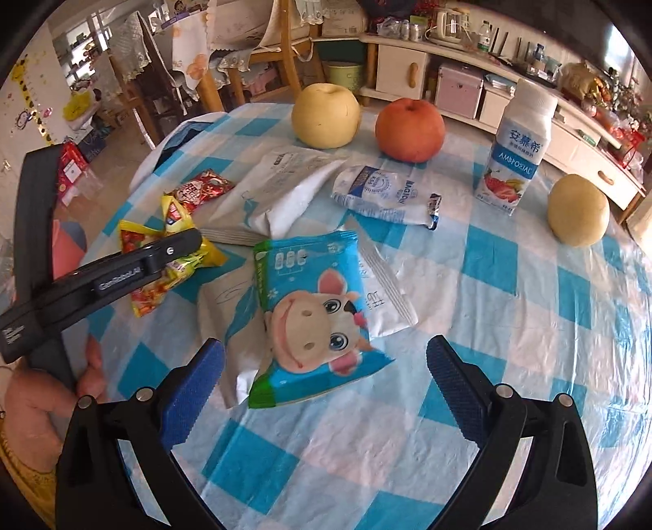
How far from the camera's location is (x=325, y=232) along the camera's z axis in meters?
0.21

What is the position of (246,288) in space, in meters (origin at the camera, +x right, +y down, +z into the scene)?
(-0.056, 0.013, 0.168)

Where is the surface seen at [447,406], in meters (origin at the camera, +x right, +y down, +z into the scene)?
(0.080, 0.091, 0.136)

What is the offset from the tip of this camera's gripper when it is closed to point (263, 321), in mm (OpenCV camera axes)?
(-43, -3, 27)

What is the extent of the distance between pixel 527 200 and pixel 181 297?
1.239ft

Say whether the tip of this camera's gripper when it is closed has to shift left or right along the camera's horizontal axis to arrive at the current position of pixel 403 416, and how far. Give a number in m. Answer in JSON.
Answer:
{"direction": "right", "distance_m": 0.048}

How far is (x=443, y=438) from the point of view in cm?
12.5

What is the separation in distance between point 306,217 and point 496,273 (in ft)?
0.58

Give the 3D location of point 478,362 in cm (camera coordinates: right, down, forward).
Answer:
(10.7, 6.6, 14.7)

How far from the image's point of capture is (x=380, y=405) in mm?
142

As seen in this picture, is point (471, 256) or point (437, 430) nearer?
point (437, 430)

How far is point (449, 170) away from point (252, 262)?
230 mm

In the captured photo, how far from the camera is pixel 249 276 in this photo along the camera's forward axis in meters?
0.17

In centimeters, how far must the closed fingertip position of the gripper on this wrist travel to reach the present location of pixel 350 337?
1.1

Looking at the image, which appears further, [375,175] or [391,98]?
[391,98]

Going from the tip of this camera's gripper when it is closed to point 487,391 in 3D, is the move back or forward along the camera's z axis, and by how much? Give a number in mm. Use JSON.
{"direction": "back", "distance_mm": 66}

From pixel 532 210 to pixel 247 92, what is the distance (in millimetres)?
1752

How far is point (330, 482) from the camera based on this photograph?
11.7 cm

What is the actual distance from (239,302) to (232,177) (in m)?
0.17

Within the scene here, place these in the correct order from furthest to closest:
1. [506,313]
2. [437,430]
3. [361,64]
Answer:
[361,64]
[506,313]
[437,430]

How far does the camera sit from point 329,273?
5.86 inches

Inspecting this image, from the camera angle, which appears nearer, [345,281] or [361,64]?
[345,281]

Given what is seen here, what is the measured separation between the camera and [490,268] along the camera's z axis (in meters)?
0.18

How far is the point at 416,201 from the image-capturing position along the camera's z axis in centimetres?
19.4

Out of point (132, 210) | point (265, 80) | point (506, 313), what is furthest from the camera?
point (265, 80)

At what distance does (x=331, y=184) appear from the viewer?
0.797 feet

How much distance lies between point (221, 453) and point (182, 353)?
0.275 ft
